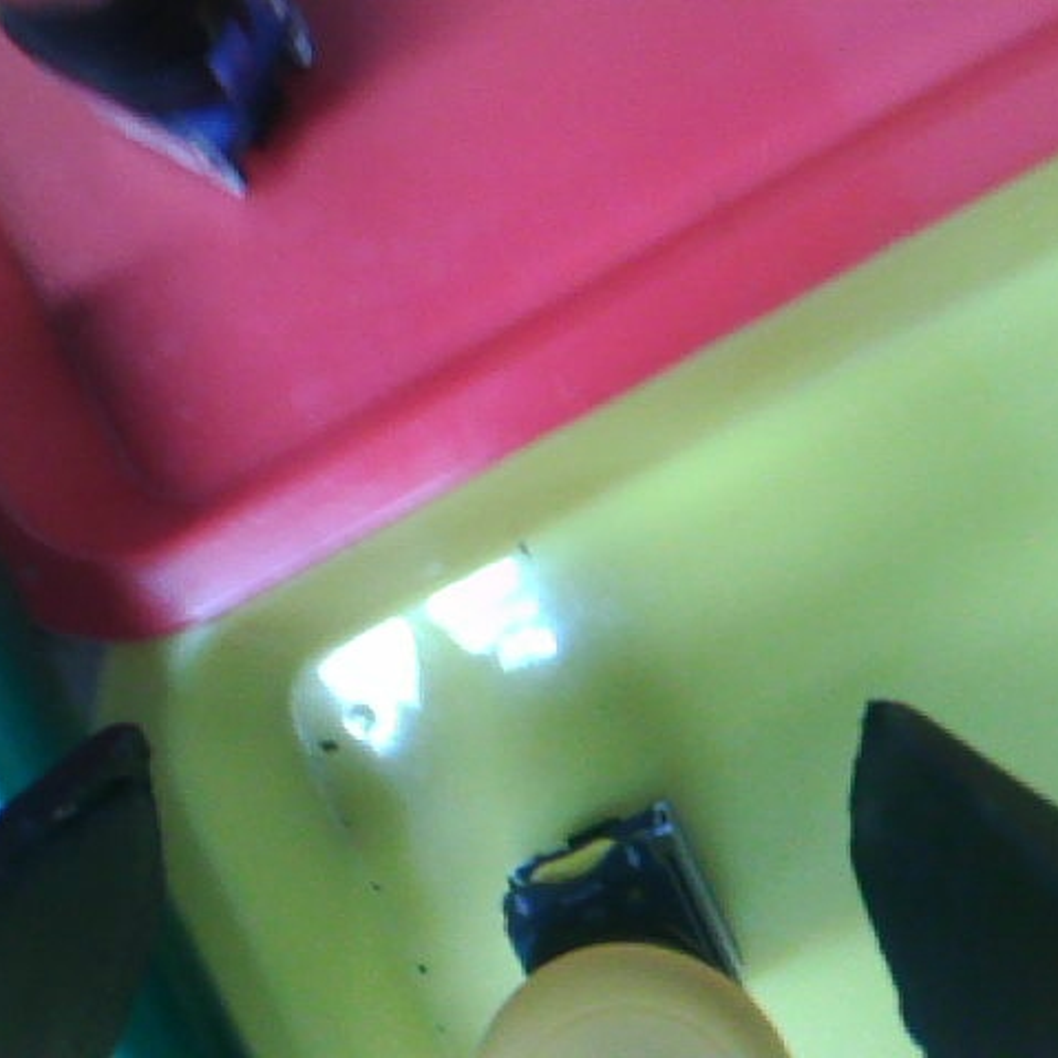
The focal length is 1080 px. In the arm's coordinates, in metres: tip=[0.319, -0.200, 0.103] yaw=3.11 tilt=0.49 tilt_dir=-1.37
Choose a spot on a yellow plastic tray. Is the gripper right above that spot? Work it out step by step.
Yellow plastic tray: pixel (928, 489)
Going straight down, the gripper lands at: (577, 726)
Error right in the image ≈ 0.065 m
Error up in the image ≈ 0.041 m
Image right, in the arm's axes = (cos(yaw), sin(yaw)) = (cos(3.11), sin(3.11)) = (-1.000, 0.032)
Image up, in the arm's axes = (-sin(yaw), cos(yaw)) = (-0.032, -1.000)
Move = error right × image right + error up × image up = 0.065 × (-1.000, 0.032) + 0.041 × (-0.032, -1.000) = (-0.066, -0.039) m
Goal = tip + move = (0.319, -0.200) + (-0.066, -0.039) = (0.253, -0.239) m
Length of the move = √((-0.066)² + (-0.039)²) = 0.077 m
Lined up (within 0.02 m)? 0.077 ≥ 0.02, so no
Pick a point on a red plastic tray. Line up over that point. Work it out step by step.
Red plastic tray: pixel (520, 197)
Going straight down, the gripper lands at: (577, 726)
Error right in the image ≈ -0.008 m
Error up in the image ≈ 0.099 m
Image right, in the arm's axes = (cos(yaw), sin(yaw)) = (cos(3.11), sin(3.11)) = (-1.000, 0.032)
Image up, in the arm's axes = (-sin(yaw), cos(yaw)) = (-0.032, -1.000)
Move = error right × image right + error up × image up = -0.008 × (-1.000, 0.032) + 0.099 × (-0.032, -1.000) = (0.005, -0.099) m
Goal = tip + move = (0.319, -0.200) + (0.005, -0.099) = (0.324, -0.299) m
Length of the move = √(0.005² + (-0.099)²) = 0.099 m
Lined up before moving (within 0.02 m)? 0.099 ≥ 0.02, so no
